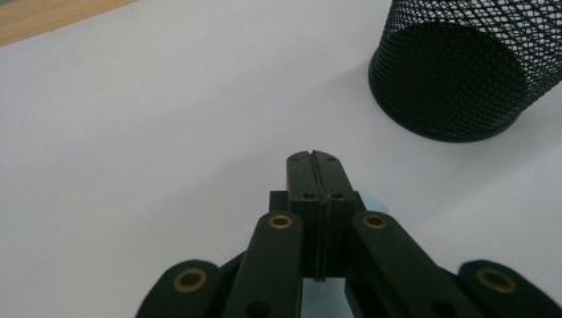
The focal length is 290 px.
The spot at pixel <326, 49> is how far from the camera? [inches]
Depth: 7.1 in.
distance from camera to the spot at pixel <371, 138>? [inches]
About 5.9 in.
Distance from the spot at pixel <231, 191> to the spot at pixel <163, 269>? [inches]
That's roughly 1.8 in.
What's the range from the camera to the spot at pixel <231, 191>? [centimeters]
Roughly 14.2 cm from the viewpoint.
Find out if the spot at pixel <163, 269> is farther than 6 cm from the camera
Yep
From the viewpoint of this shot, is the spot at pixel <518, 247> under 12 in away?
Yep
